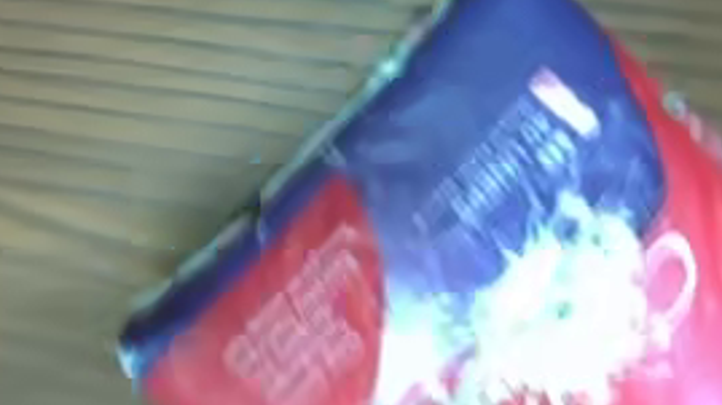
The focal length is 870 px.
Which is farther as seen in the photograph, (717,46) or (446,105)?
(717,46)

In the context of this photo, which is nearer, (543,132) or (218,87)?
(543,132)

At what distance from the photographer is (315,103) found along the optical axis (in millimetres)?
245

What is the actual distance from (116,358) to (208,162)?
0.196 ft

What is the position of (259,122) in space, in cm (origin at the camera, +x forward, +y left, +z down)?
(24.3, 2.9, -2.3)

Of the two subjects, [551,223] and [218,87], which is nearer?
[551,223]

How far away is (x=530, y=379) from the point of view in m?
0.184

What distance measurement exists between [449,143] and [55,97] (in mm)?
117

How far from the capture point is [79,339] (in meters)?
0.237

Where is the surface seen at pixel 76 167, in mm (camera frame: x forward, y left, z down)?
(238, 79, -10)

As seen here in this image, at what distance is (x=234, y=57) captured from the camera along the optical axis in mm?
243

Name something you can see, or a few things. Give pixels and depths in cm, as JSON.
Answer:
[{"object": "red-and-blue packet", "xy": [522, 312], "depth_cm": 18.4}]

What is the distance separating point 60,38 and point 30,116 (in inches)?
0.91

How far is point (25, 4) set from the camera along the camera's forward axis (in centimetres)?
23.8

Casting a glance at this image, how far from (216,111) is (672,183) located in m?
0.122

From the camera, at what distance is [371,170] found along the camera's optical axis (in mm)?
185

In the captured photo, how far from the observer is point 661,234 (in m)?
0.188

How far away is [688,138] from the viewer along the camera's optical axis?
197 millimetres
